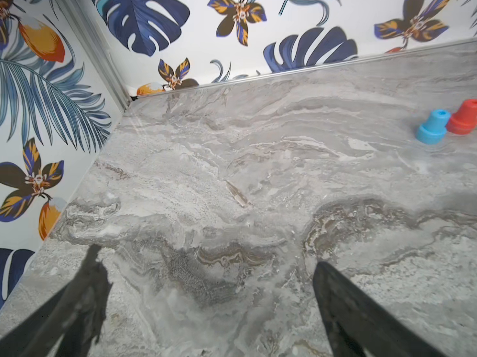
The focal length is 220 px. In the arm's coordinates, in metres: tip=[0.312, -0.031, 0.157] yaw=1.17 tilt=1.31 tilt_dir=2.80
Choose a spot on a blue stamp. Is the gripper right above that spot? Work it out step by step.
Blue stamp: at (432, 127)
Where the gripper would land: (246, 342)
Gap right in the image ~ 0.265 m
Gap up in the image ~ 0.189 m
Image right, in the arm's axes = (cos(yaw), sin(yaw)) = (cos(1.17), sin(1.17)) = (0.390, 0.921)
Image up, in the arm's axes = (-sin(yaw), cos(yaw)) = (-0.921, 0.390)
Move = gap right * image right + gap up * image up = 0.265 * (0.390, 0.921) + 0.189 * (-0.921, 0.390) = (-0.071, 0.318) m
Target = tip + move = (0.312, -0.031) + (-0.071, 0.318) = (0.241, 0.287) m
Length of the move = sqrt((-0.071)**2 + 0.318**2) = 0.326 m
Lined up (within 0.02 m)? 0.326 >= 0.02, so no
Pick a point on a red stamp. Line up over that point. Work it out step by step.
Red stamp: at (464, 117)
Where the gripper would land: (246, 342)
Gap right in the image ~ 0.303 m
Gap up in the image ~ 0.195 m
Image right, in the arm's axes = (cos(yaw), sin(yaw)) = (cos(1.17), sin(1.17)) = (0.390, 0.921)
Image up, in the arm's axes = (-sin(yaw), cos(yaw)) = (-0.921, 0.390)
Move = gap right * image right + gap up * image up = 0.303 * (0.390, 0.921) + 0.195 * (-0.921, 0.390) = (-0.061, 0.355) m
Target = tip + move = (0.312, -0.031) + (-0.061, 0.355) = (0.251, 0.324) m
Length of the move = sqrt((-0.061)**2 + 0.355**2) = 0.360 m
Lined up to begin with (within 0.02 m)? 0.360 >= 0.02, so no
